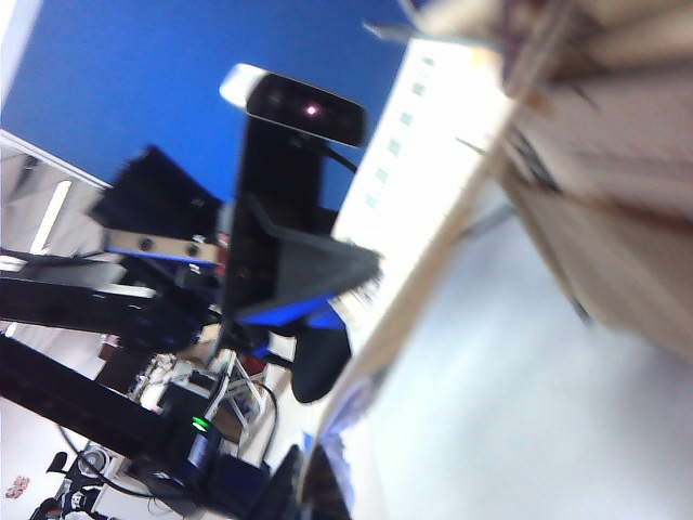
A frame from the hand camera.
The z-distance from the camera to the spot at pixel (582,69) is 4.7 inches.
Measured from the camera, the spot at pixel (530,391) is 10.7 inches away.
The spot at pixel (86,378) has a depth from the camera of 19.4 inches.
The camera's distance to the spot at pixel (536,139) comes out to 6.5 inches.
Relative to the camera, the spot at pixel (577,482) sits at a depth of 8.6 inches.
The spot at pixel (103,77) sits 20.1 inches from the camera.
